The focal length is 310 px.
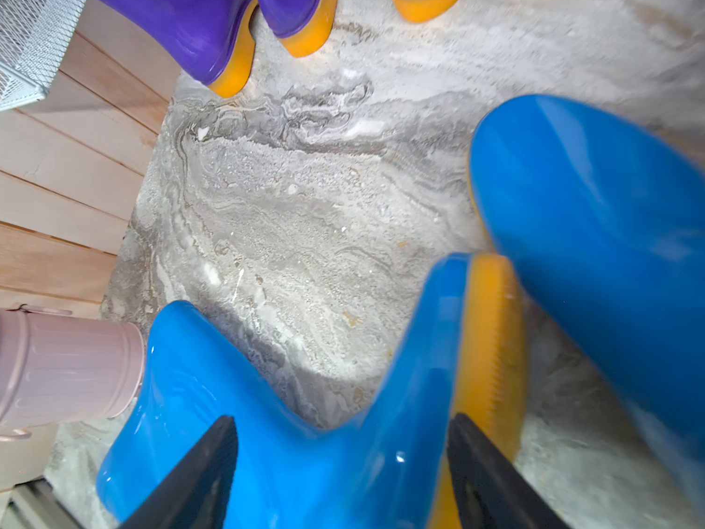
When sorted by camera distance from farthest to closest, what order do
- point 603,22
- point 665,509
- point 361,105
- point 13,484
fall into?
point 13,484, point 361,105, point 603,22, point 665,509

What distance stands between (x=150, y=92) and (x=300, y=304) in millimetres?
412

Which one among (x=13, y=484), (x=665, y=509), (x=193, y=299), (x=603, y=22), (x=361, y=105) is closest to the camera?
(x=665, y=509)

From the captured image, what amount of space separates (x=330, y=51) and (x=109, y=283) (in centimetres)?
37.9

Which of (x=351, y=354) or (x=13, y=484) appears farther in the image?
(x=13, y=484)

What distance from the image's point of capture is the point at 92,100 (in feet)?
1.276

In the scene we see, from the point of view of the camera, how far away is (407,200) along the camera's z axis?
23.1cm

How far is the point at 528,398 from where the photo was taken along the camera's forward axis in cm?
17.0

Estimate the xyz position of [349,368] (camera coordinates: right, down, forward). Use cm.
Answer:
(-0.3, 6.7, 22.1)

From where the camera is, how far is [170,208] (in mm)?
376

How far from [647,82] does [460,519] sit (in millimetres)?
232

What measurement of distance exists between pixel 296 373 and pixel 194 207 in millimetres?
226

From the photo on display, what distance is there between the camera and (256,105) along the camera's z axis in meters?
0.345

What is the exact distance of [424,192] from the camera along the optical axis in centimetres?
22.7

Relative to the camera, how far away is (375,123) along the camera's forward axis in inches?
10.34

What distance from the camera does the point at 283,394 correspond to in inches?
9.47

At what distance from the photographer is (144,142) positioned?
1.476 feet

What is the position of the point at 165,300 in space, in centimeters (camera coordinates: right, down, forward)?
(-20.4, 3.7, 33.6)

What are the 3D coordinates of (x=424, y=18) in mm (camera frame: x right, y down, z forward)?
(61, -194, 261)

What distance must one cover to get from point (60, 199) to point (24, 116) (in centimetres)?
9.0

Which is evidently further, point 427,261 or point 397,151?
point 397,151

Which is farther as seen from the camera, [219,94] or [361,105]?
[219,94]

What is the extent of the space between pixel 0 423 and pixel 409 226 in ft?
1.082
